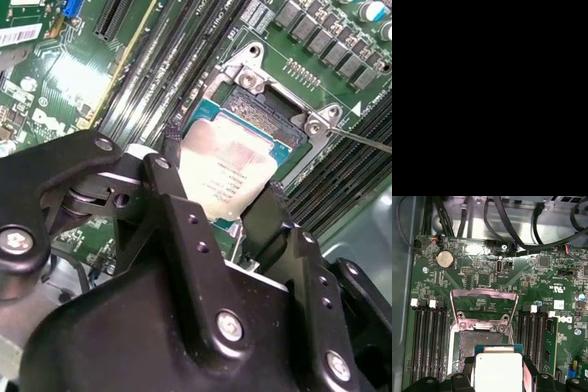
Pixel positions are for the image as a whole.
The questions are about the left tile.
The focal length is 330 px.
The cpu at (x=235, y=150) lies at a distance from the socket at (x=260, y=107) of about 0.051 metres.
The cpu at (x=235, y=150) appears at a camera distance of 0.139 metres.
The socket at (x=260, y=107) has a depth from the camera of 0.177 metres.
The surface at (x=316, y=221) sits 0.216 metres from the camera.
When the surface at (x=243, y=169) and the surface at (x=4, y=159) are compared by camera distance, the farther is the surface at (x=243, y=169).
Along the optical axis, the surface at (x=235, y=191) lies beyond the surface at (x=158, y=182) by 0.050 metres.
